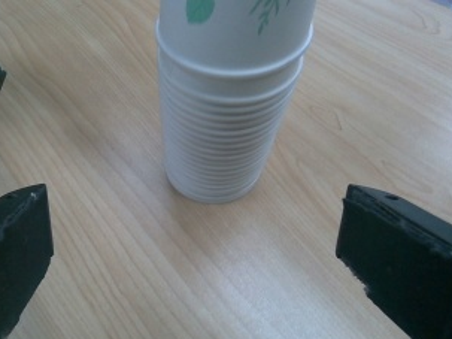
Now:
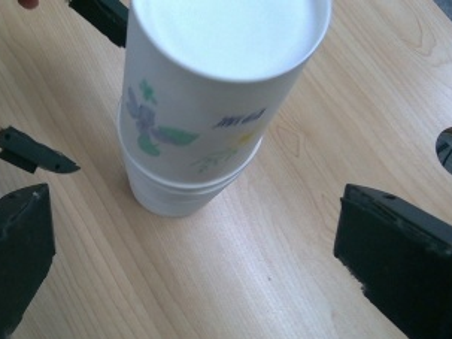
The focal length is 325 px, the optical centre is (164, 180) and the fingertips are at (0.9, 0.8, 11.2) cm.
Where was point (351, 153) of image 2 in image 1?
[397, 119]
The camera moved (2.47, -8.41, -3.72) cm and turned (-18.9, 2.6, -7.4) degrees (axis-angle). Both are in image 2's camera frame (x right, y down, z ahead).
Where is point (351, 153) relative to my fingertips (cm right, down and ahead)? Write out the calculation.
Match in image 1: (397, 119)
Lens distortion: small
Without the rotation = (397, 119) rotated by (18.9, -2.6, 7.4) degrees = (412, 35)
Parallax in y = 35 - 153 = -118 px
Pixels from centre = 35 - 180 = -145 px
Depth = (focal length * move down - pixels from centre * move ahead) / parallax = (325 * (-8.41) - (-145) * (-3.72)) / (-118) = (-2733.25 - 539.4) / (-118) = -3272.65 / (-118) = 27.7 cm
Right of the camera ≈ 16.1 cm
Down from the camera ≈ -2.3 cm
Offset = (right, down, depth) - fingertips = (16.1, -2.3, 27.7) - (0.9, 0.8, 11.2) = (15.2, -3.1, 16.5) cm
If I closed now, would that point be between the fingertips? no
